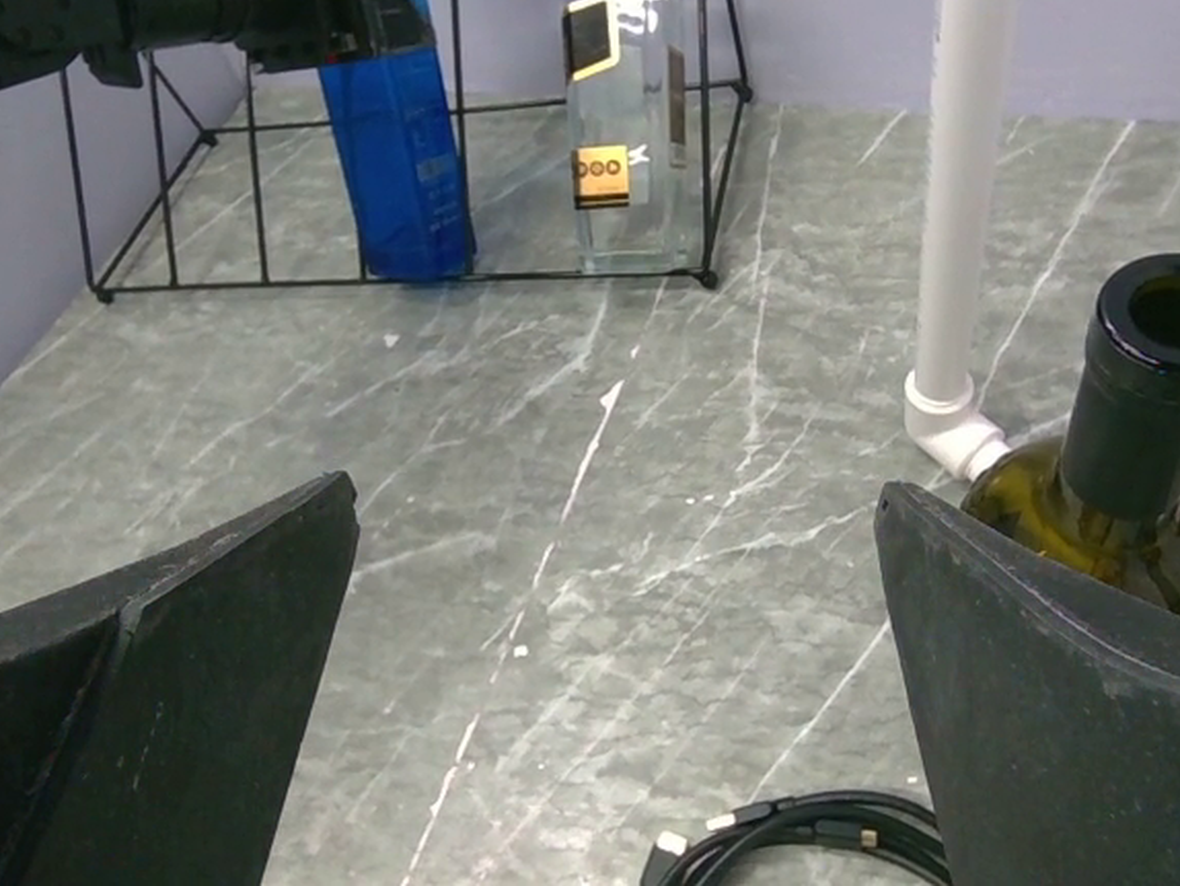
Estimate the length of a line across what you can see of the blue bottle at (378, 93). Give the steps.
Real size ~ 7.6 cm
Edges: (328, 104), (443, 81)
Size in the image = sqrt((443 - 328)**2 + (104 - 81)**2) = 117 px
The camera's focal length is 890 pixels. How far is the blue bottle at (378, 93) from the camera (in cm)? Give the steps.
Depth = focal length * real size / size in the image = 890 * 7.6 / 117 = 57.8 cm
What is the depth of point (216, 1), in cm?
43.9
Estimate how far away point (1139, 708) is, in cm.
7.0
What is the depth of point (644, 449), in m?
0.527
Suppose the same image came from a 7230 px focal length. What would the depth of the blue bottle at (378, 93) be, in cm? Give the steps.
Depth = focal length * real size / size in the image = 7230 * 7.6 / 117 = 469.6 cm
